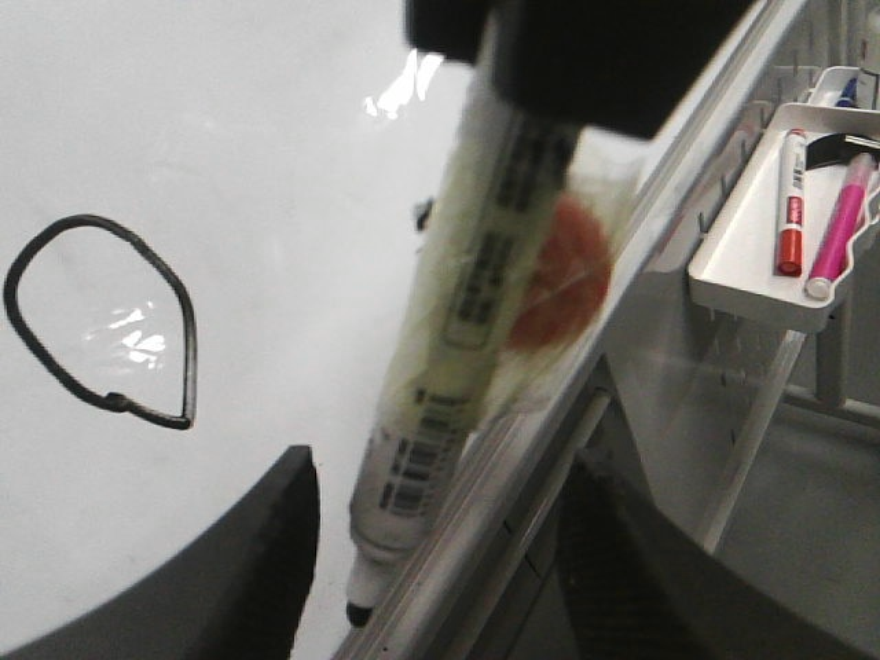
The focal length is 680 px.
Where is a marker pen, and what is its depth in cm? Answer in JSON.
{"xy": [505, 168], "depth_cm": 8.2}
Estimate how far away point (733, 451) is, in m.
0.639
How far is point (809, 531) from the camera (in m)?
0.943
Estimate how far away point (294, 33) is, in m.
0.241
